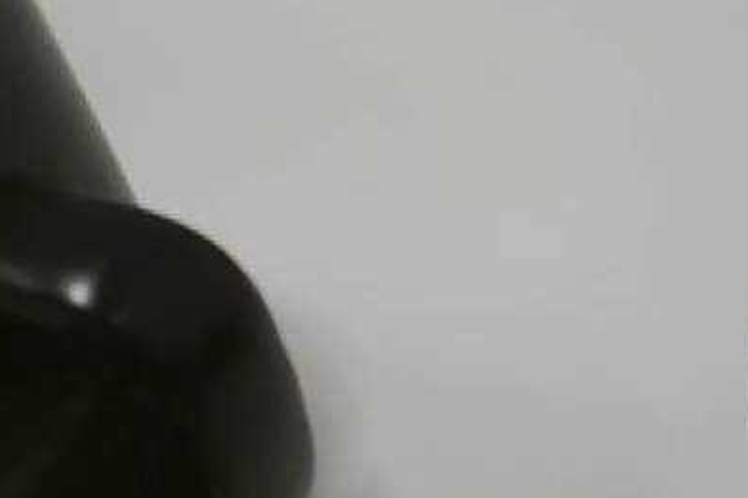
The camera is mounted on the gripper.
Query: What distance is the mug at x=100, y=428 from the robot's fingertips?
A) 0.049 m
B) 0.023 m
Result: A
